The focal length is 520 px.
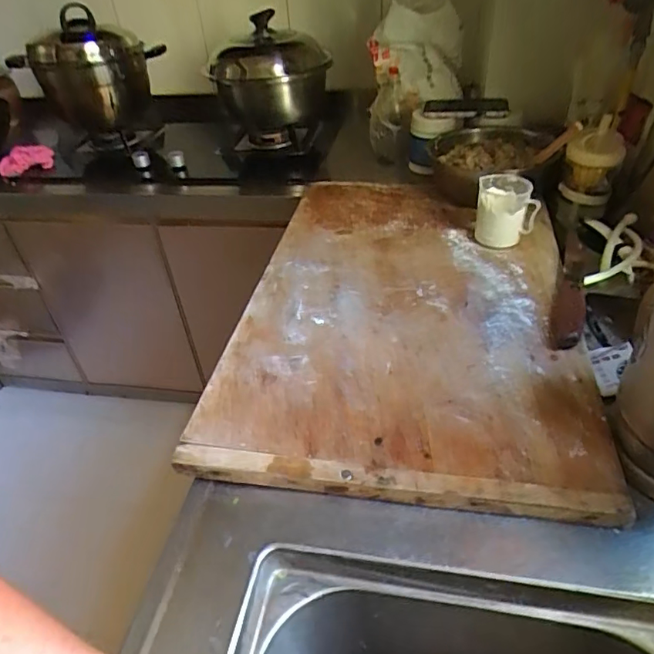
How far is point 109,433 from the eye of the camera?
68.01 inches

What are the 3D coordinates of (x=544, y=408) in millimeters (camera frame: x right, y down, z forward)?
(228, 86, 552)

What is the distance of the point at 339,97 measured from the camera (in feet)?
4.319

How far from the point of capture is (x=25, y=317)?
4.793ft

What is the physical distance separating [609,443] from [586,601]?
0.156 metres

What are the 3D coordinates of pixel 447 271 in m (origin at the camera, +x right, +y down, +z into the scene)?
(0.174, -0.080, 0.754)

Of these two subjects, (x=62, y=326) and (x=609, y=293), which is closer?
(x=609, y=293)

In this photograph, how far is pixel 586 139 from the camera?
792 millimetres

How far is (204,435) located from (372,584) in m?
0.223

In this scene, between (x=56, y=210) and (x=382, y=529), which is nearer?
(x=382, y=529)

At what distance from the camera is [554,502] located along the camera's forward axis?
0.474 m

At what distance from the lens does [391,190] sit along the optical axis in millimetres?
962

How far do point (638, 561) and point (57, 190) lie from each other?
1.240 meters

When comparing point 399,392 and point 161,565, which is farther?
point 399,392

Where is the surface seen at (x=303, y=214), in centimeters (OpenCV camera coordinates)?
(-4.2, -19.9, 93.2)

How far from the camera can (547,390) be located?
567 mm

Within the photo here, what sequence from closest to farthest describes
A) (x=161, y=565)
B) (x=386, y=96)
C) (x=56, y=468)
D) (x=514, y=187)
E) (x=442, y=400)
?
(x=161, y=565)
(x=442, y=400)
(x=514, y=187)
(x=386, y=96)
(x=56, y=468)

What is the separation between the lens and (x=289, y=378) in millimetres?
613

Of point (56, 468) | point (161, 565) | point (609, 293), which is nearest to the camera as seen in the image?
point (161, 565)

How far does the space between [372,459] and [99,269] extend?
106.7cm

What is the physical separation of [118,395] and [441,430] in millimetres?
1430

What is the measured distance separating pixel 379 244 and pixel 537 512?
1.558 ft

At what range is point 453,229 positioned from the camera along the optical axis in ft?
2.777
